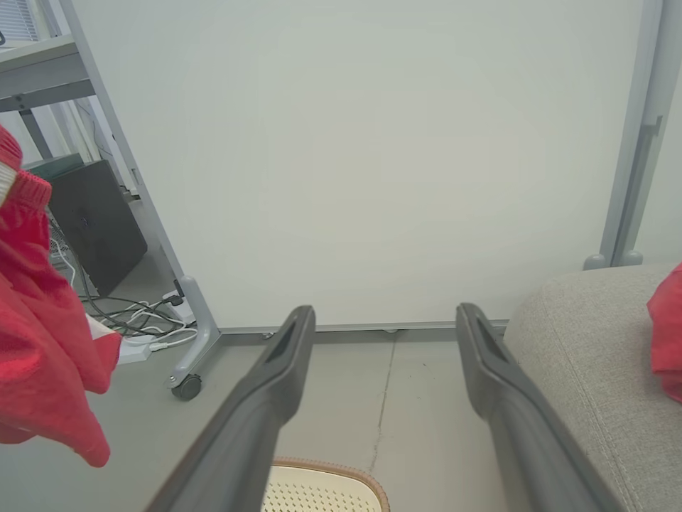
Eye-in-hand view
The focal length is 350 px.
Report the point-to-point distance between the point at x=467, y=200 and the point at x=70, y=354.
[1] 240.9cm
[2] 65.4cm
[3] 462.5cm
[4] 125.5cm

2

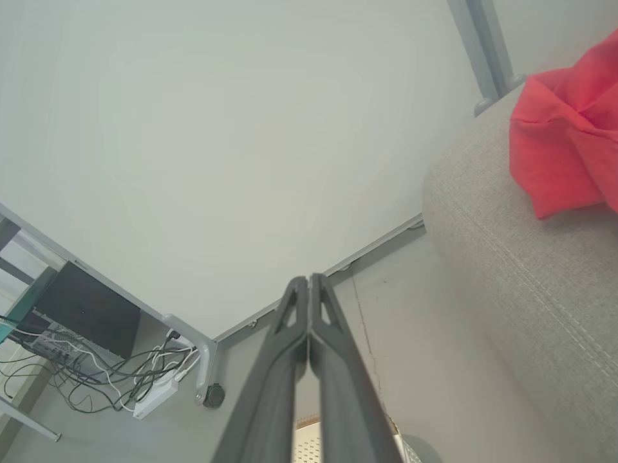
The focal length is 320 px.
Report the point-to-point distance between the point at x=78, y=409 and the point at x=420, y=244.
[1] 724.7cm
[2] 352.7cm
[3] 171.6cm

3

